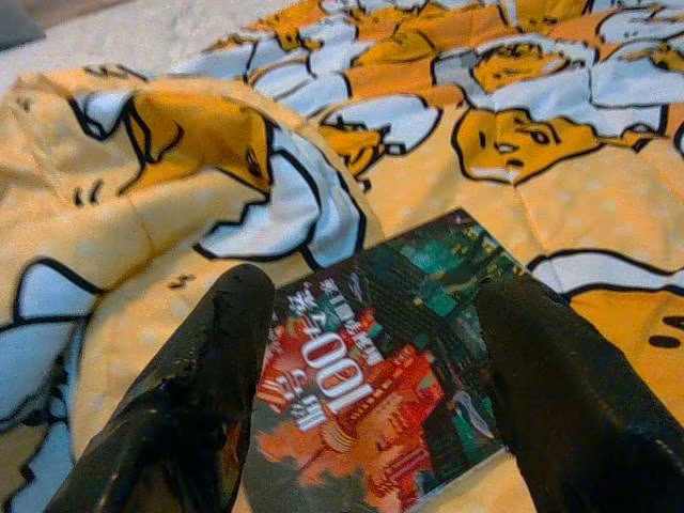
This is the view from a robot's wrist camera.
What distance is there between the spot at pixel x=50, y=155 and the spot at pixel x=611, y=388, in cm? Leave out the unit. 40.3
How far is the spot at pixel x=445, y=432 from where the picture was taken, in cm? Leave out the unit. 20.7
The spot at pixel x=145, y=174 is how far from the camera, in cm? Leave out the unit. 33.7
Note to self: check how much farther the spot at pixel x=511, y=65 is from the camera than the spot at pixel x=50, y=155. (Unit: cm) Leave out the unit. 15.7
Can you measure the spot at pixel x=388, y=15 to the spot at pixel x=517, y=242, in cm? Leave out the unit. 58.8
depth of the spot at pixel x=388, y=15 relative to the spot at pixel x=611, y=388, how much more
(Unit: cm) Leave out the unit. 65.2
